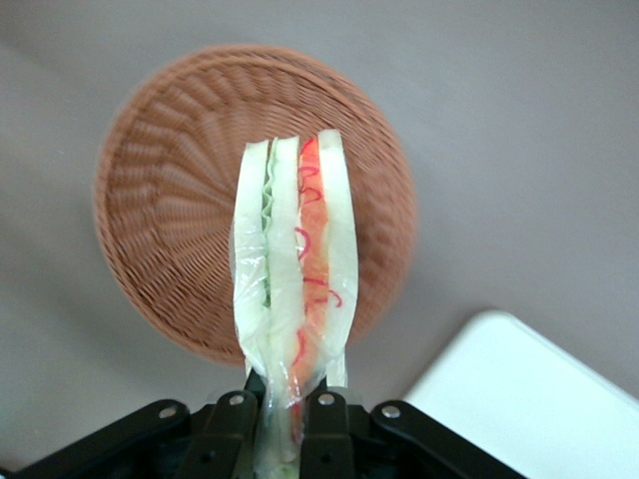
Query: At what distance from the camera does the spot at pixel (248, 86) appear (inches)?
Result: 13.6 in
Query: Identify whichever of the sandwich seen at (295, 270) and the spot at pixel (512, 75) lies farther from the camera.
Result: The spot at pixel (512, 75)
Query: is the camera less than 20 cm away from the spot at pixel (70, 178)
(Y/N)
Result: N
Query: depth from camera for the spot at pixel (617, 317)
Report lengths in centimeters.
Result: 39.4 cm
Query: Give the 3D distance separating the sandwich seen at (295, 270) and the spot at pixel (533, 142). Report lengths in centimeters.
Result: 32.0 cm
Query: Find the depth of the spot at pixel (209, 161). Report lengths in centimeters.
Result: 38.0 cm
